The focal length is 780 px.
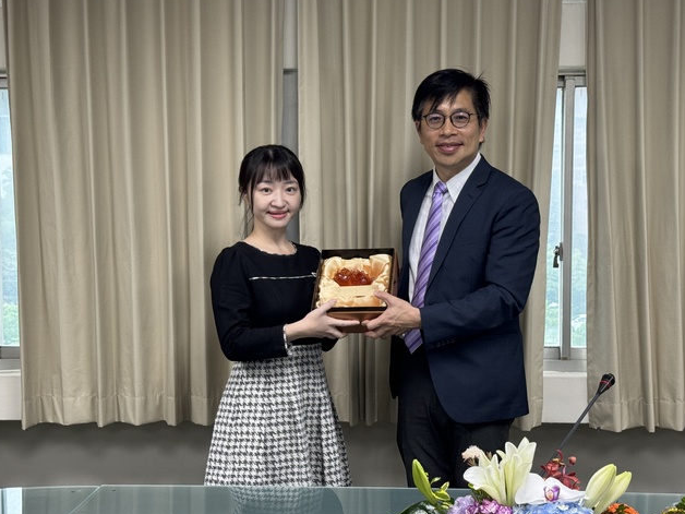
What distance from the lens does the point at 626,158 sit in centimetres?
274

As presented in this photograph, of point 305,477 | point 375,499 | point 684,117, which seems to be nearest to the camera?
point 375,499

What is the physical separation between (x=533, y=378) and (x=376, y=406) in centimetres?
58

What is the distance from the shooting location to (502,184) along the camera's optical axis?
2.31 metres

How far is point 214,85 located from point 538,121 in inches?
45.8

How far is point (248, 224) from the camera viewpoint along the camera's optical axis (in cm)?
284

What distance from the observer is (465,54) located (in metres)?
2.78

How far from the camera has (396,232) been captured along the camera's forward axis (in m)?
2.83

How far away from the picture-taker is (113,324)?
115 inches

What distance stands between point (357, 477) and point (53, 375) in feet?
3.95

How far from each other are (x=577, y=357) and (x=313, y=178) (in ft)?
4.05

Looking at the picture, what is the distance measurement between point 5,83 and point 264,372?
1680 millimetres

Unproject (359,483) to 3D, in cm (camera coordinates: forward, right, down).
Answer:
(300, 6, 87)

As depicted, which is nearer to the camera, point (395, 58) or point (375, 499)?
point (375, 499)

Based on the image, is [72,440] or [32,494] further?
[72,440]

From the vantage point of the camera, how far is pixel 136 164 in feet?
9.47

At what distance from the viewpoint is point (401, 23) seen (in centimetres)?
278

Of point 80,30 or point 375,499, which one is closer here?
point 375,499

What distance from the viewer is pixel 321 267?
2.31m

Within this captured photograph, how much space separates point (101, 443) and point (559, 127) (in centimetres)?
214

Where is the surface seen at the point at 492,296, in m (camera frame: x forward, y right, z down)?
(2.21, 0.42, 0.11)

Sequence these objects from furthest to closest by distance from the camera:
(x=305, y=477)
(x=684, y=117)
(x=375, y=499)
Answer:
(x=684, y=117) > (x=305, y=477) > (x=375, y=499)

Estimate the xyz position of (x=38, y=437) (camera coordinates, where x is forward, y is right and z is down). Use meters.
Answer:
(3.08, -1.19, 0.70)
